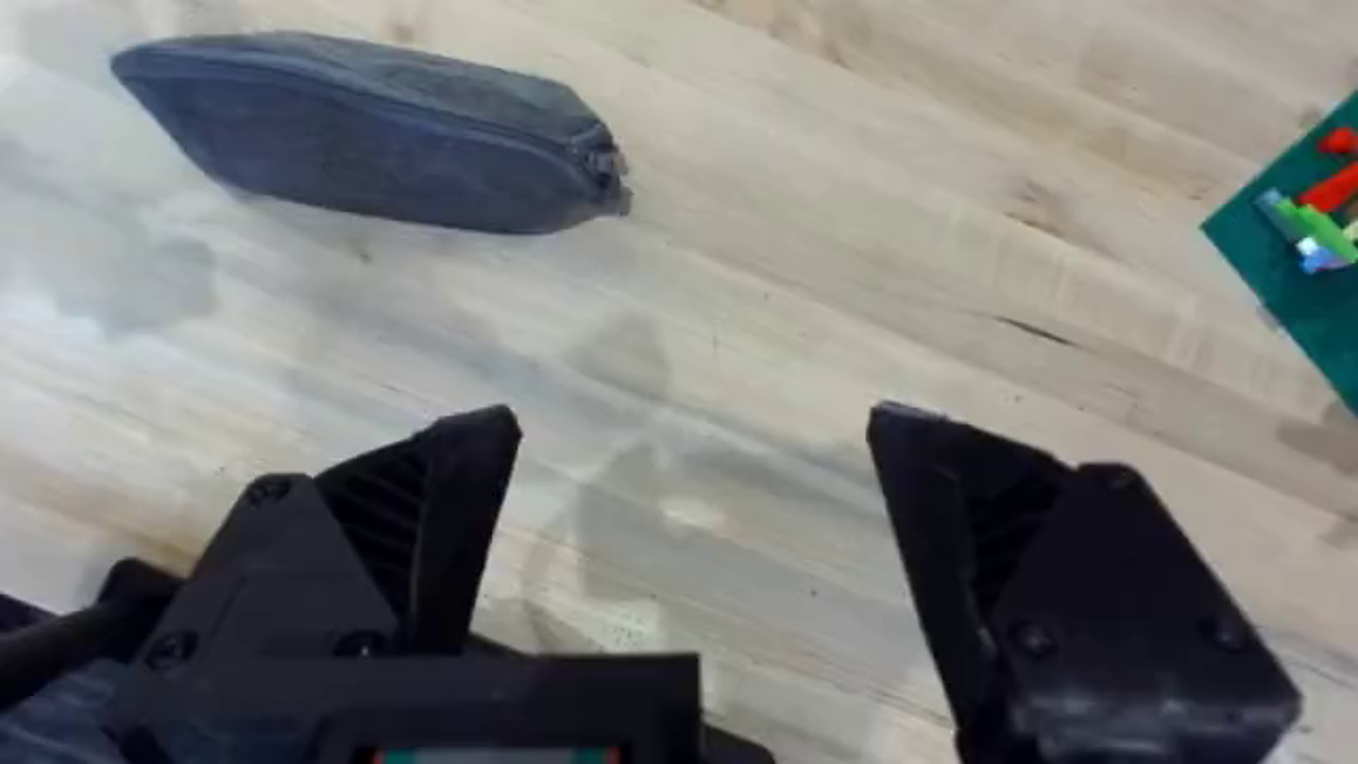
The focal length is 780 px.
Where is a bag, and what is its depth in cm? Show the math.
Pixel: (351, 126)
Endpoints: (128, 88), (619, 170)
Apparent span = sqrt((619 - 128)**2 + (170 - 88)**2) = 498 px
Actual span ~ 23.2 cm
Distance = focal length * actual span / apparent span = 780 * 23.2 / 498 = 36.3 cm
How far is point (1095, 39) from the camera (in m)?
0.469
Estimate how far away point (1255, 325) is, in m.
0.461
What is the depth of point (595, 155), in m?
0.391
